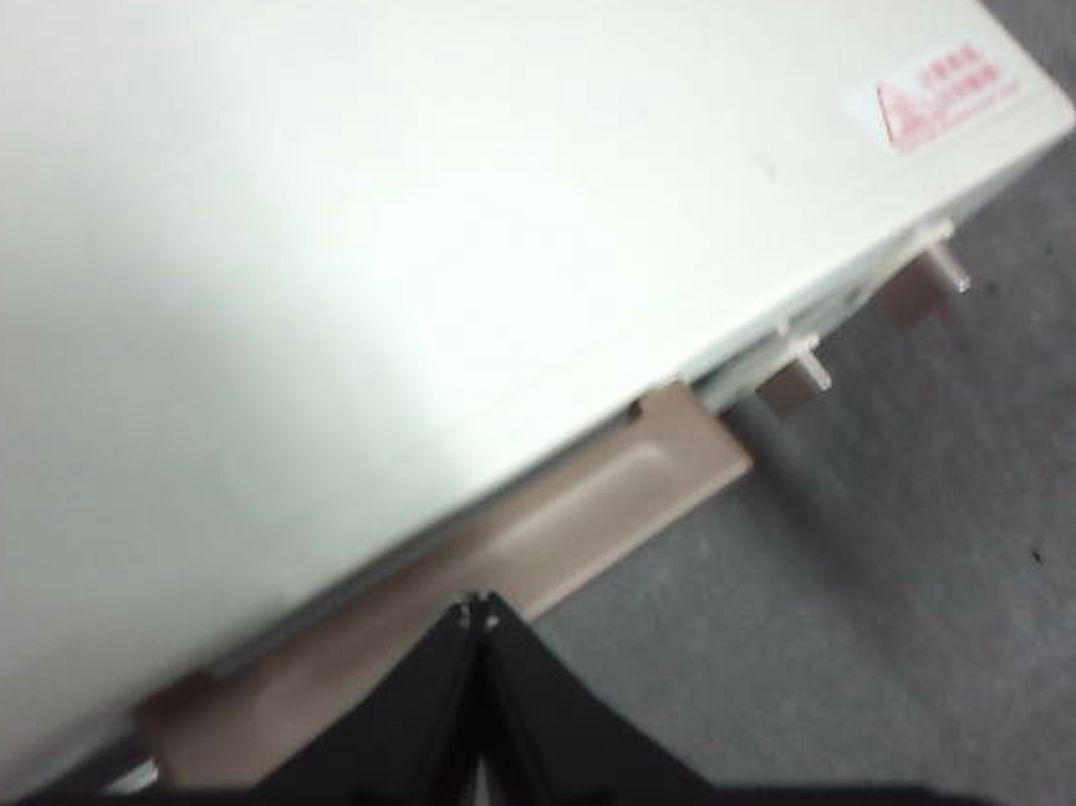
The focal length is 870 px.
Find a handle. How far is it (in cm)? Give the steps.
Location: (616, 514)
Edge pixels: (162, 773), (721, 426)
Span in the image = √((721 - 162)² + (773 - 426)²) = 658 px
Real span ≈ 13.4 cm
Distance from the camera = focal length × real span / span in the image = 870 × 13.4 / 658 = 17.7 cm
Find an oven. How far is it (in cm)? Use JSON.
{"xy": [331, 274], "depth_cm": 18.0}
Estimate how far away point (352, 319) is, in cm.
17.8
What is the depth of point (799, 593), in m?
0.399
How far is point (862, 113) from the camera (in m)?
0.221
